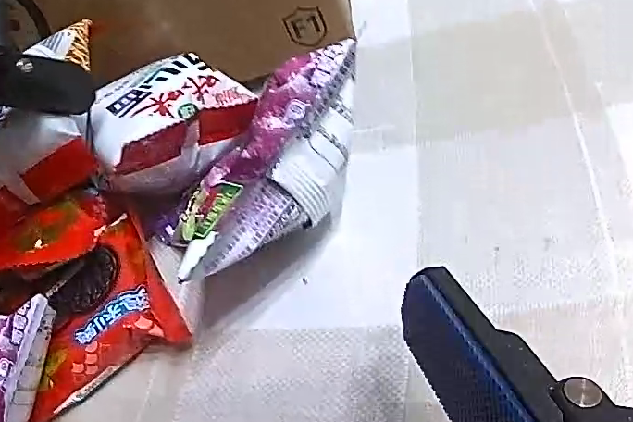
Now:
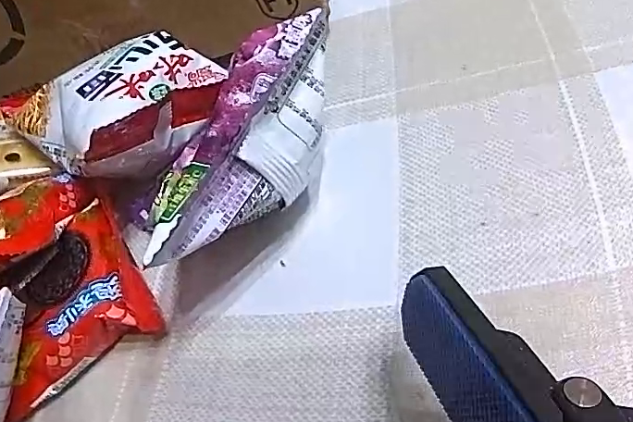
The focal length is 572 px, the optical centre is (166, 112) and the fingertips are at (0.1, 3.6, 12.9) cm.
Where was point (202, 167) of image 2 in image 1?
[235, 187]
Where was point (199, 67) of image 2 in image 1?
[226, 88]
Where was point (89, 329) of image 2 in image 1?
[116, 339]
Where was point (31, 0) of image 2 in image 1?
[61, 18]
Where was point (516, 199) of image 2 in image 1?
[528, 226]
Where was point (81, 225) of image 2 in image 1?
[110, 238]
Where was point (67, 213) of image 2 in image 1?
[98, 225]
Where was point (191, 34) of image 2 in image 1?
[219, 57]
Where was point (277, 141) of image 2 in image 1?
[307, 164]
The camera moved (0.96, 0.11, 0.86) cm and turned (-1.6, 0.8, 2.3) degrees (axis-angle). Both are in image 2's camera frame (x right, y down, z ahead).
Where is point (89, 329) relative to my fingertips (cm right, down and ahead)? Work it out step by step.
Same point in image 1: (116, 339)
Lens distortion: too large to triangulate
Estimated depth ~ 18.6 cm
Right of the camera ~ -2.7 cm
Down from the camera ~ 7.5 cm
Offset = (right, down, depth) - fingertips = (-2.7, 7.5, 18.6) - (0.1, 3.6, 12.9) = (-2.8, 3.9, 5.7) cm
Between the fingers? no
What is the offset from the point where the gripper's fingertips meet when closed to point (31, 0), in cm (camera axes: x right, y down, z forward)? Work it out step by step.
Same point in image 1: (61, 18)
Lens distortion: too large to triangulate
Estimated depth ~ 27.7 cm
Right of the camera ~ -6.8 cm
Down from the camera ~ -5.6 cm
Offset = (right, down, depth) - fingertips = (-6.8, -5.6, 27.7) - (0.1, 3.6, 12.9) = (-6.9, -9.2, 14.8) cm
Between the fingers? no
